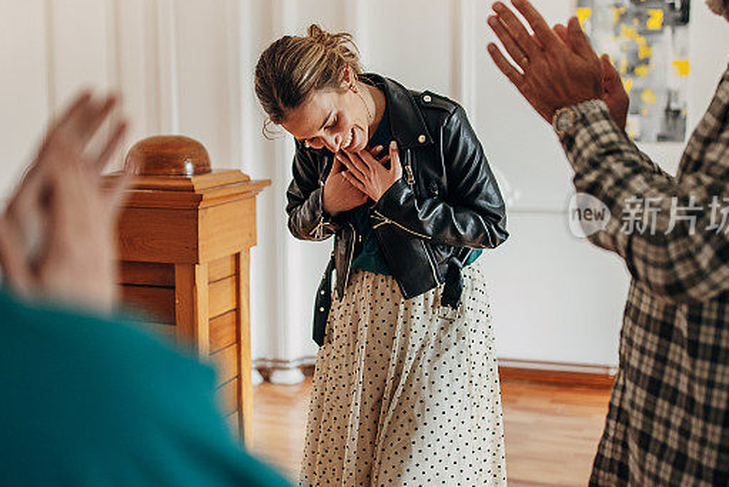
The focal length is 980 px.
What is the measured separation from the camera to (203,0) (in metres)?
5.33

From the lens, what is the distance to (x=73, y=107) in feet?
2.65

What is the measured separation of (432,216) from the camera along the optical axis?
2.50 metres

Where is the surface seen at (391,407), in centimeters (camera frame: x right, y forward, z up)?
(7, 257, -43)

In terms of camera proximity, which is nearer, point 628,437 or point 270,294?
point 628,437

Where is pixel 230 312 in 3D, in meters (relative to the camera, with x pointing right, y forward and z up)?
(-0.42, 3.04, -0.21)

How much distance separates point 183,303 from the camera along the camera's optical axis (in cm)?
279

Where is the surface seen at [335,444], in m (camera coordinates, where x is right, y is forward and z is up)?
(-0.08, 2.68, -0.55)

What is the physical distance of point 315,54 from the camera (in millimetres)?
2466

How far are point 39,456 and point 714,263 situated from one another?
1120 millimetres

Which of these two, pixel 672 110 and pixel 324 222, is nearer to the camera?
pixel 324 222

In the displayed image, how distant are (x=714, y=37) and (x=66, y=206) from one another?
474cm

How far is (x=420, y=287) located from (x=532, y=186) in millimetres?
2850

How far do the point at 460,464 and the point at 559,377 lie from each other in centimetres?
288

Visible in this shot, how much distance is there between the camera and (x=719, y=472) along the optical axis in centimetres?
147

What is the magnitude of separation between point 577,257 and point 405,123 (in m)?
2.90

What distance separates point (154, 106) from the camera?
549 cm

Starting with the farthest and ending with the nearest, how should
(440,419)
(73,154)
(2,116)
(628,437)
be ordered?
(2,116) → (440,419) → (628,437) → (73,154)

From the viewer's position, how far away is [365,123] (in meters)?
2.60

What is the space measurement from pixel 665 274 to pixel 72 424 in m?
1.10

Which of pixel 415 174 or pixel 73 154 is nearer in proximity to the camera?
pixel 73 154

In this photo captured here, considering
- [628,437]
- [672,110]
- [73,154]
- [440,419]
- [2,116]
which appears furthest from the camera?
[2,116]

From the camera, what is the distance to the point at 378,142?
2.60 meters
